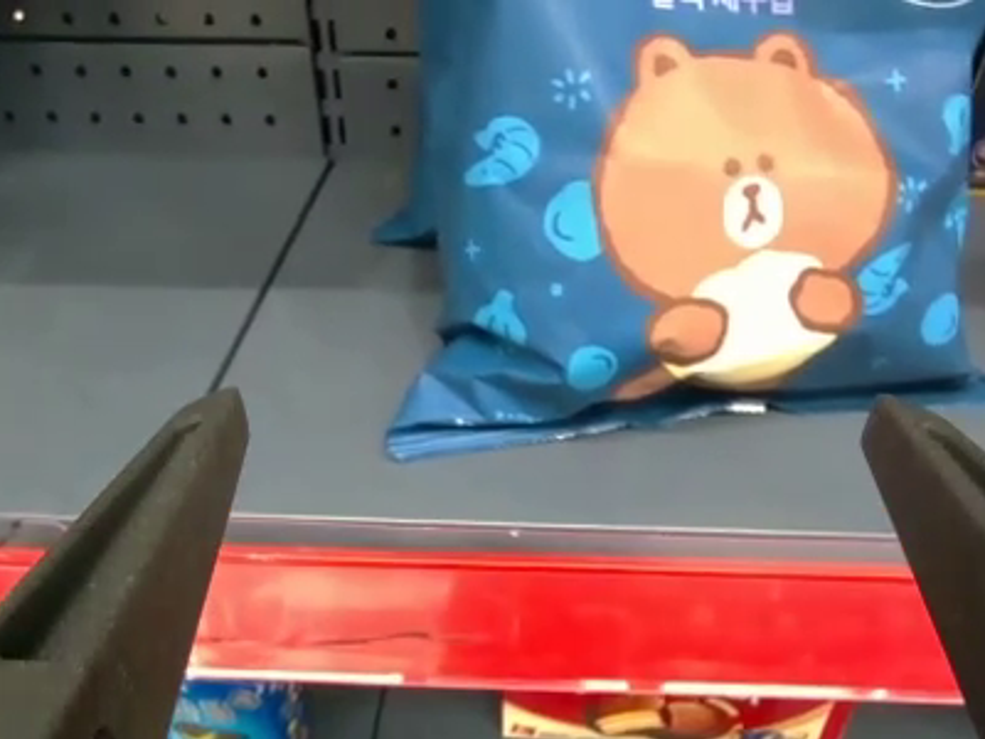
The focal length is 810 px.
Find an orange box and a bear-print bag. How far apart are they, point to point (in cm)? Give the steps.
Orange box: pixel (794, 727), depth ≈ 54.7 cm
Bear-print bag: pixel (690, 185), depth ≈ 19.9 cm
Gap across the image ≈ 29.9 cm
Depth gap = 54.7 - 19.9 = 34.8 cm
Straight-line distance = √(gap across the image² + depth gap²) = √(29.9² + 34.8²) = 45.9 cm
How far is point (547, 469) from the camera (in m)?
0.23
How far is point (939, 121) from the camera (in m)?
0.21
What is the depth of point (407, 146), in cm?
40.2
